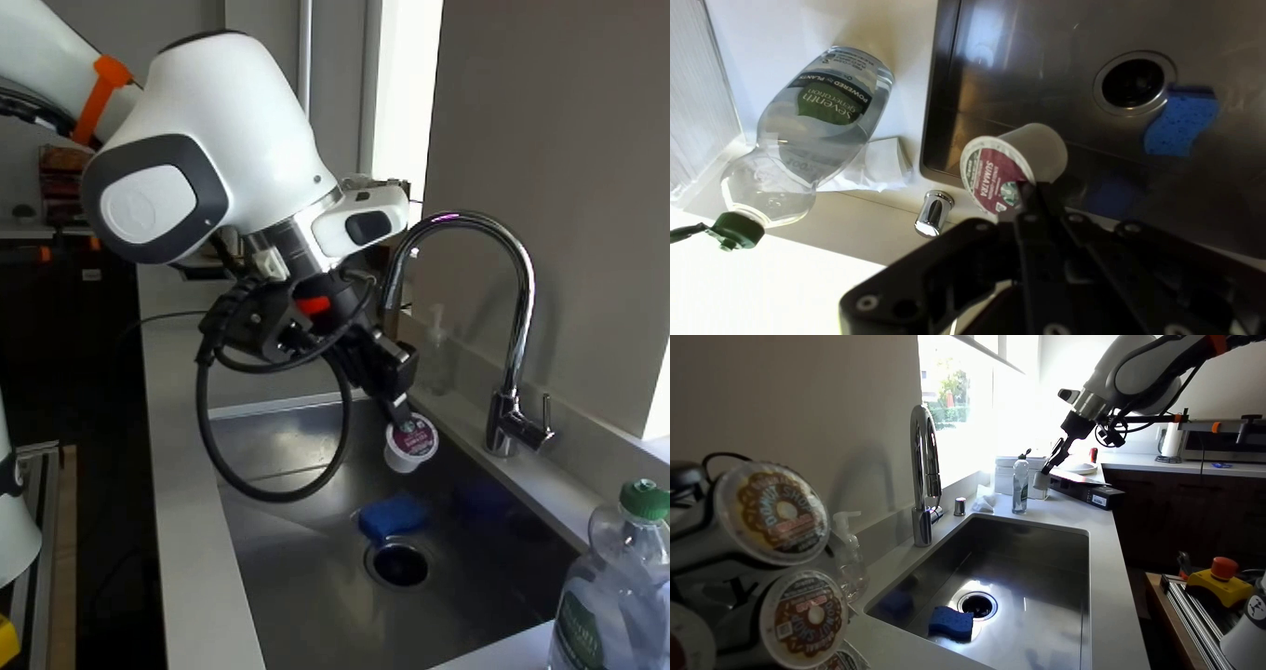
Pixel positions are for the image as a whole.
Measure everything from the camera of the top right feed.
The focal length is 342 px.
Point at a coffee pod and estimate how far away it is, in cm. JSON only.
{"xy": [1017, 160], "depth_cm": 16.9}
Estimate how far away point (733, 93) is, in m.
0.448
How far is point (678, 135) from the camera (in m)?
0.405
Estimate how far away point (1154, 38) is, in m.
0.452
